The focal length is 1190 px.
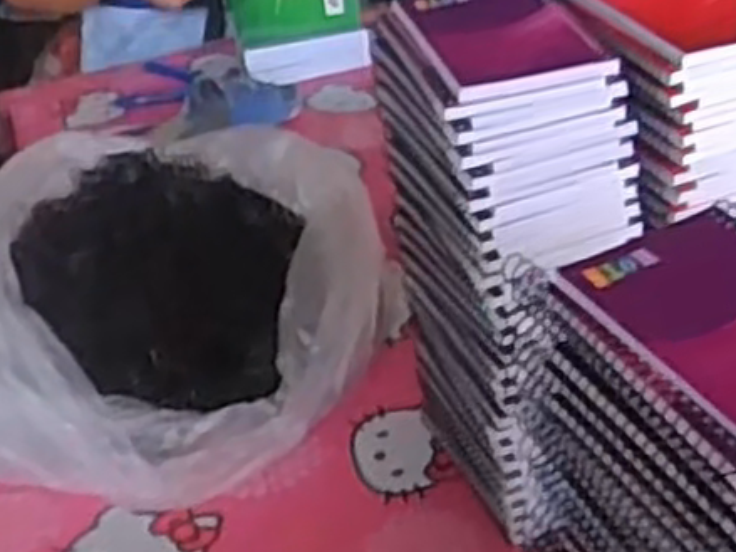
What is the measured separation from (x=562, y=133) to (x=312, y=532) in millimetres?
301

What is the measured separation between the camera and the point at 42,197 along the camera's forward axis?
36.37 inches

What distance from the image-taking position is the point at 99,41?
1.461m

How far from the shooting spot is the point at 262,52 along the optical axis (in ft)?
4.187

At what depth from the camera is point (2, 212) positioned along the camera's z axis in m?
0.873

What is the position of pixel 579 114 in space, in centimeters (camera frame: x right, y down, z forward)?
(10.2, -7.8, 56.4)

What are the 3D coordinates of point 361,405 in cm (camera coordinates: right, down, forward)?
(-0.3, 8.6, 81.1)

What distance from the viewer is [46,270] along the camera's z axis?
850 mm

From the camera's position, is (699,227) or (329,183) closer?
(699,227)

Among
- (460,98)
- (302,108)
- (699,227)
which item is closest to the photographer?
(699,227)

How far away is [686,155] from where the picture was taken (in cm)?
58.3

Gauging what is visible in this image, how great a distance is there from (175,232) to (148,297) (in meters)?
0.059

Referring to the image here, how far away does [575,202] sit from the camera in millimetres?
588

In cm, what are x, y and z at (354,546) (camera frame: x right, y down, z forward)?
(-0.7, 15.7, 71.3)

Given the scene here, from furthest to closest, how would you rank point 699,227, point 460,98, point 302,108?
point 302,108 → point 460,98 → point 699,227

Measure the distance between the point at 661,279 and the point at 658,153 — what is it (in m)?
0.156

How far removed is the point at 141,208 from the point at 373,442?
24.8 centimetres

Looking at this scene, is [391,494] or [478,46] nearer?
[478,46]

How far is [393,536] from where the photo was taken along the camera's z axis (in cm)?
71.4

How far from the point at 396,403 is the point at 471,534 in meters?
0.130

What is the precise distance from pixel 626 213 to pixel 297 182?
1.092 ft

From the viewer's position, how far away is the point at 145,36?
140.1 centimetres

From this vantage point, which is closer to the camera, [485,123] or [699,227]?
[699,227]
